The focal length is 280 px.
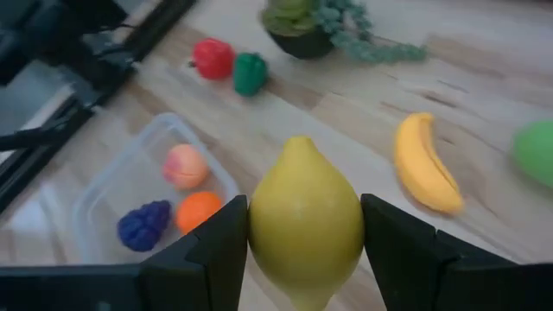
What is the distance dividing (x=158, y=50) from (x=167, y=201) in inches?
13.30

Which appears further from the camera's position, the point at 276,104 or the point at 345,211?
the point at 276,104

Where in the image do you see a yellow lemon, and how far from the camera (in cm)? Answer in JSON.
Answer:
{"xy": [304, 219], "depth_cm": 8.7}

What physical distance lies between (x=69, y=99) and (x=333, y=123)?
0.522m

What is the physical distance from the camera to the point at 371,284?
23.5 cm

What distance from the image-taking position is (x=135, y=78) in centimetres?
51.6

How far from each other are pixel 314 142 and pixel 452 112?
0.138 m

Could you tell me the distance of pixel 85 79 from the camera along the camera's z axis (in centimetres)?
49.6

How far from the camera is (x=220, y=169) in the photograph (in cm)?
26.2

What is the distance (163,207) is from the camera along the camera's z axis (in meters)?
0.314

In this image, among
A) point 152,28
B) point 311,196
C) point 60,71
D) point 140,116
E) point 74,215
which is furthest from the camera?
point 60,71

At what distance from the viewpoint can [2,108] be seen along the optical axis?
3.437 ft

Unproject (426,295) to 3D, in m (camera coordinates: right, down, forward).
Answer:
(0.035, 0.033, 0.065)

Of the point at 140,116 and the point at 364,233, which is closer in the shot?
the point at 364,233

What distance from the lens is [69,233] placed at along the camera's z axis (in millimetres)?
405

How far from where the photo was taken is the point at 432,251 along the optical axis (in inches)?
2.46

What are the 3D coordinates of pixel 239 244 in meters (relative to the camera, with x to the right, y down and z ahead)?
(-0.012, 0.027, 0.088)

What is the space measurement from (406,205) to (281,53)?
0.860ft
